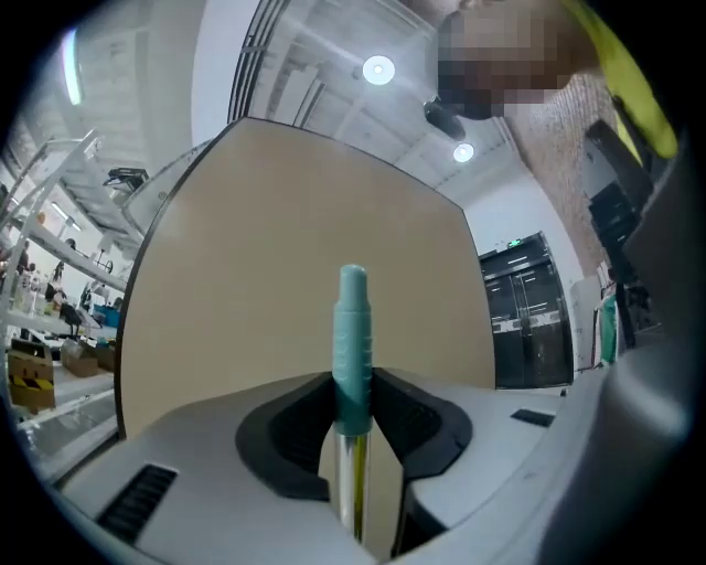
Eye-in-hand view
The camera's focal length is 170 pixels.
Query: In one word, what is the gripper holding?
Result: Pen
Query: Along the viewing direction, how far away is the spot located at (351, 330)?
Result: 3.8 inches
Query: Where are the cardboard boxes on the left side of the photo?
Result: The cardboard boxes are on the metal shelving.
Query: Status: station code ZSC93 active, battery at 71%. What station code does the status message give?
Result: The station code is ZSC93.
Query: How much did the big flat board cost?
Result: Can't tell from the photo.
